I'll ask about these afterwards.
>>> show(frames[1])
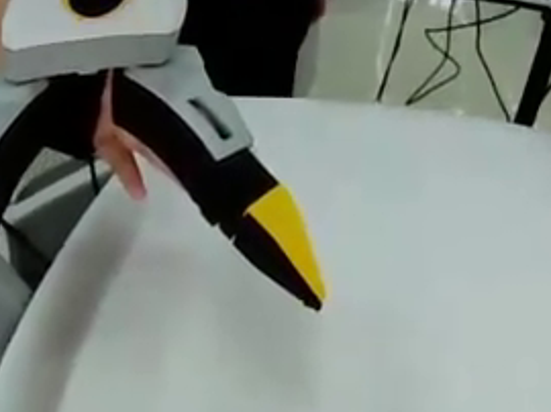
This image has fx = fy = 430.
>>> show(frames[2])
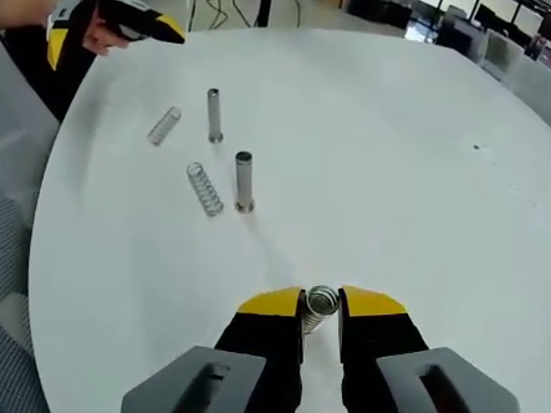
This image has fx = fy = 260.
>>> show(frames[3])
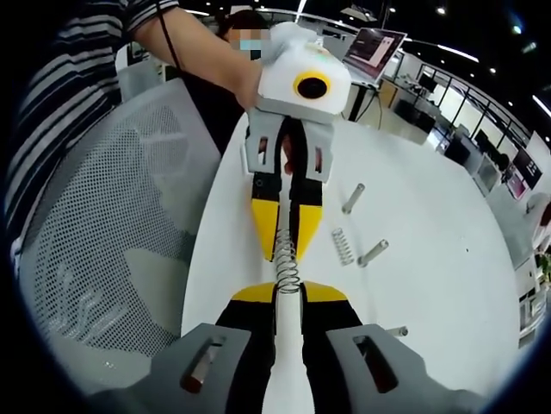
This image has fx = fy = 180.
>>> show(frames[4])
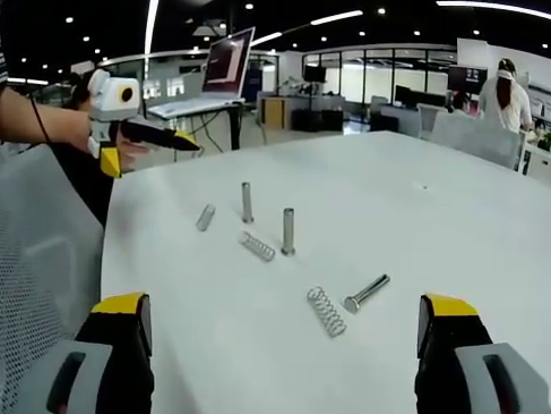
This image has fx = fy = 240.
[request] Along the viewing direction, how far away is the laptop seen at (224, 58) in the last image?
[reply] 0.73 m.
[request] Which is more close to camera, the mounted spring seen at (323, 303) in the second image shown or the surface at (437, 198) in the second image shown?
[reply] The mounted spring seen at (323, 303) in the second image shown.
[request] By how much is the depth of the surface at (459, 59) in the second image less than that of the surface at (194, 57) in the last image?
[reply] 3.90 m.
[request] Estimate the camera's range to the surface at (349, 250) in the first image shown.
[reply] 0.26 m.
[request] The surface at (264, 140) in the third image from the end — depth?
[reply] 0.27 m.
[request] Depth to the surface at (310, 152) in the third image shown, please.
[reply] 0.15 m.
